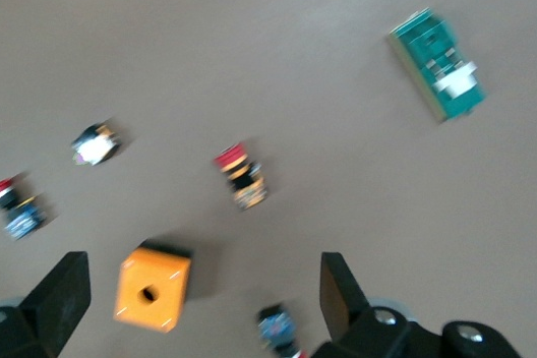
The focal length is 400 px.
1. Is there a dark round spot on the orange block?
Yes, the orange block has a dark round spot on it.
2. What's the depth of the thing seen at (437, 65) in this frame, in inches?
16.8 inches
3. Length of the thing seen at (437, 65), in inches?
4.8 inches
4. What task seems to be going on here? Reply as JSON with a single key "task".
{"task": "picking up small objects scattered on a grey surface"}
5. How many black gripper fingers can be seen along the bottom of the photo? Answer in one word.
Two
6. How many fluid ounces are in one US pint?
16 fluid ounces
